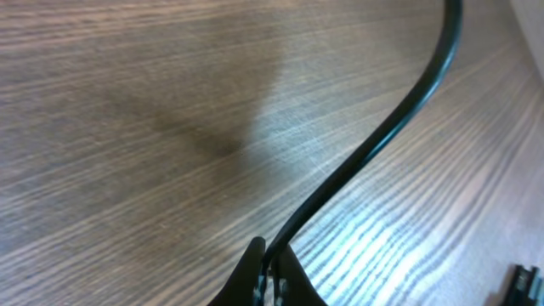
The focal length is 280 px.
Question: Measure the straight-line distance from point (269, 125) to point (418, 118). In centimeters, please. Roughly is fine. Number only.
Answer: 17

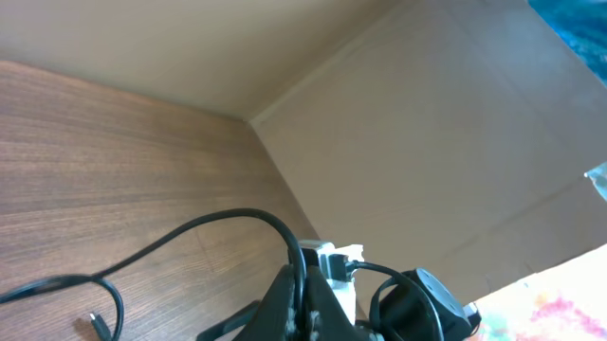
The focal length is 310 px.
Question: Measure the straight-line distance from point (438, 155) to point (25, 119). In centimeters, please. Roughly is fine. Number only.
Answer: 83

